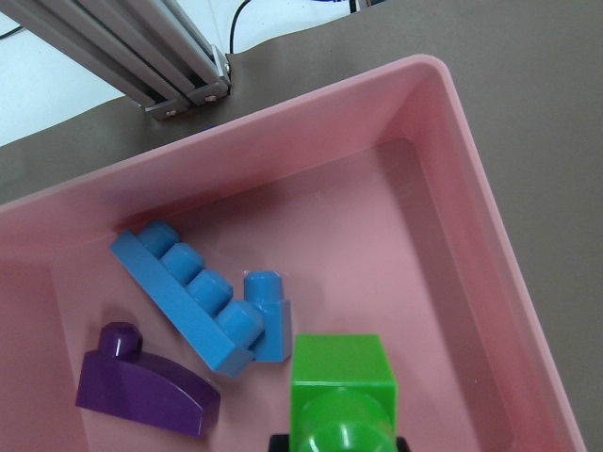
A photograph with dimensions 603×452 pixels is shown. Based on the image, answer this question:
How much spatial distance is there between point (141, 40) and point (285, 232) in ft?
0.510

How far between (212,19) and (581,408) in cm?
47.7

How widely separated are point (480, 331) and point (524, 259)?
5.7 centimetres

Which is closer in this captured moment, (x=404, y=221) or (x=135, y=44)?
(x=135, y=44)

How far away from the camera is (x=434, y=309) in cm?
30.0

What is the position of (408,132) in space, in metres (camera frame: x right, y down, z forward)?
(0.073, -0.064, 0.303)

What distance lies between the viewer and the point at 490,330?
0.273 meters

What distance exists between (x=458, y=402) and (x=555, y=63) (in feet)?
0.797

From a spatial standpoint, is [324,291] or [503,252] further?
[324,291]

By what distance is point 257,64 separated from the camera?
0.338m

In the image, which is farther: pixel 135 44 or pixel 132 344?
pixel 132 344

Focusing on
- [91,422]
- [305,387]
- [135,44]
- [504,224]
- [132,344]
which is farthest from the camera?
[91,422]

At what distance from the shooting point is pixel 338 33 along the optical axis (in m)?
0.331

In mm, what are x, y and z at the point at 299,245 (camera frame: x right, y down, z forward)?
(-3, 15, 321)

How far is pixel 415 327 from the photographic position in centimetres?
30.1

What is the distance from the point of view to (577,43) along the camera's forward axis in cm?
30.1

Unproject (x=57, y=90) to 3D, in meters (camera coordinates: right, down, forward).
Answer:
(-0.280, -0.153, 0.498)

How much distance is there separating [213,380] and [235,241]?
0.344 feet

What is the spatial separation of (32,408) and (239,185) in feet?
0.701

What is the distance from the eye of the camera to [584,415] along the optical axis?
278 millimetres

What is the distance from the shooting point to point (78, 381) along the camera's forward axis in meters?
0.343

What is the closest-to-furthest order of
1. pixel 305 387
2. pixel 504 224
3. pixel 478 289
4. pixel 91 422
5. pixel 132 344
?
pixel 305 387 < pixel 478 289 < pixel 504 224 < pixel 132 344 < pixel 91 422

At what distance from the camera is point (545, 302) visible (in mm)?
288
